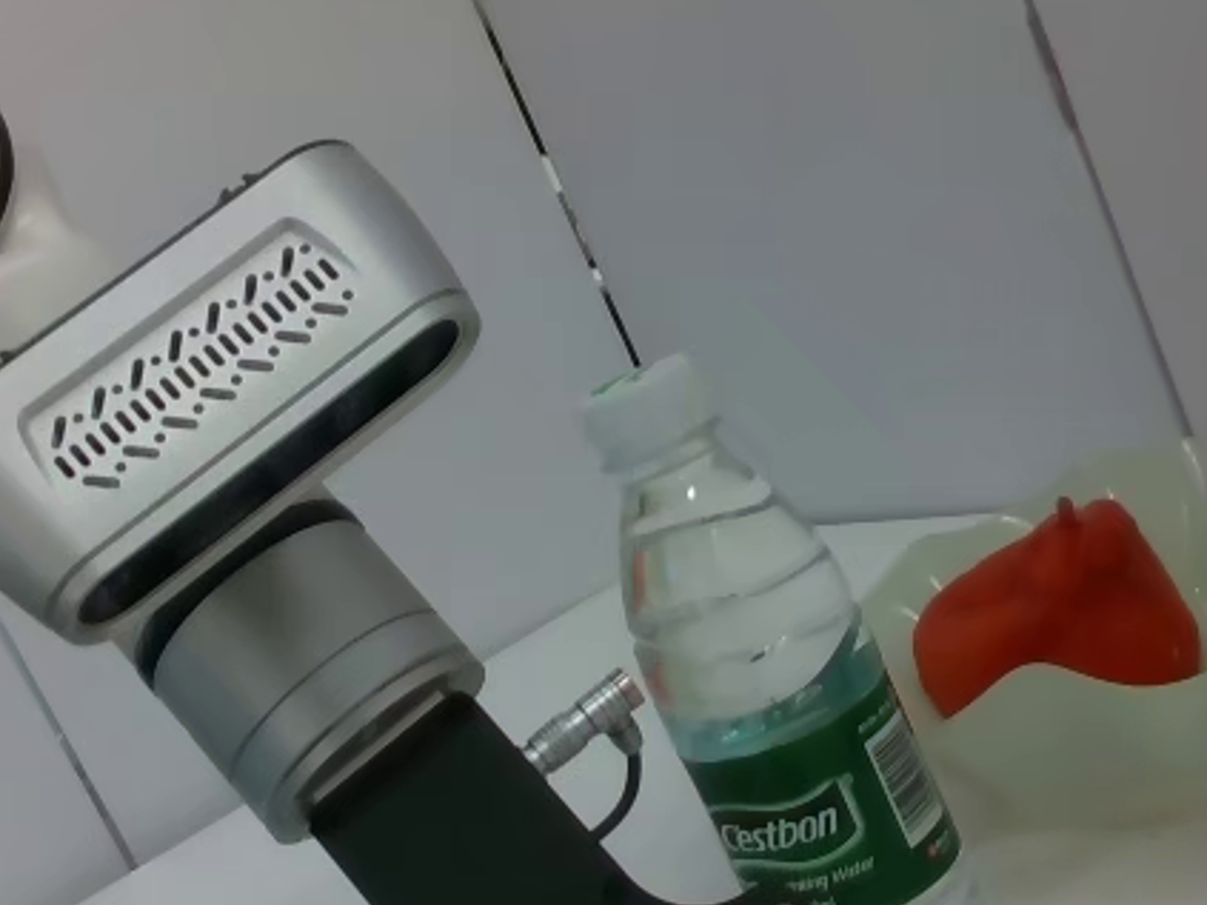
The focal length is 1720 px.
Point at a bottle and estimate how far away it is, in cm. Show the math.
Location: (783, 740)
Edge pixels: (667, 736), (876, 643)
Apparent size = sqrt((876 - 667)**2 + (736 - 643)**2) = 229 px
Physical size ~ 6.0 cm
Depth = focal length * physical size / apparent size = 1720 * 6.0 / 229 = 45.1 cm
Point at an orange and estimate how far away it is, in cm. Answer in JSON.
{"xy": [1057, 623], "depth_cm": 53.8}
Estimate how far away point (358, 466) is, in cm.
101.5
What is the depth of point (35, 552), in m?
0.29
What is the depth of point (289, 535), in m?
0.33
